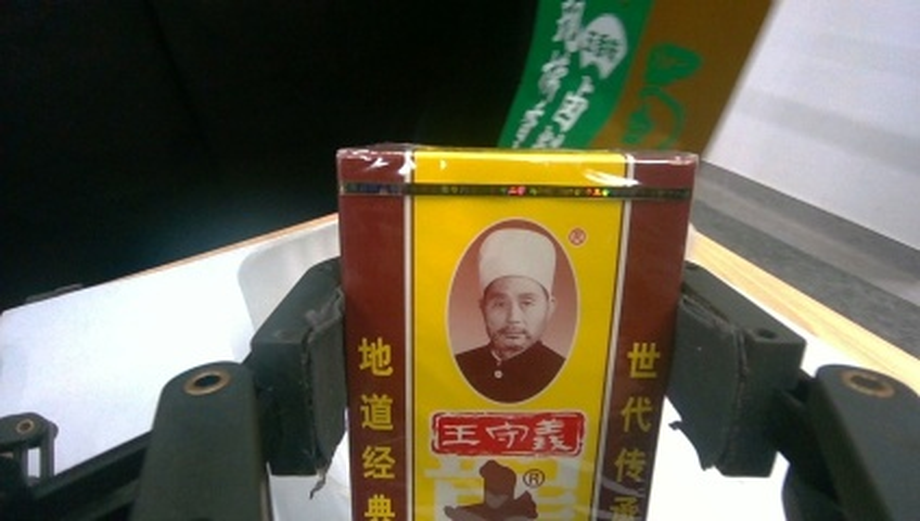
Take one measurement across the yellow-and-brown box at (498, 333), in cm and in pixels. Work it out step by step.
True size: about 5.8 cm
Opposite edges: (346, 333), (671, 333)
Size in the image = 671 - 346 = 325 px
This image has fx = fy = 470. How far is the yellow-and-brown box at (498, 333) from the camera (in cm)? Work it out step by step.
Distance from the camera = focal length * true size / size in the image = 470 * 5.8 / 325 = 8.4 cm
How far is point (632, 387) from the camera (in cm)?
8.6
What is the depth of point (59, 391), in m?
0.307
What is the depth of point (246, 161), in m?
1.153
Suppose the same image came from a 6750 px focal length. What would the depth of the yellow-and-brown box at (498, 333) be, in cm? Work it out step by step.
Distance from the camera = focal length * true size / size in the image = 6750 * 5.8 / 325 = 120.5 cm
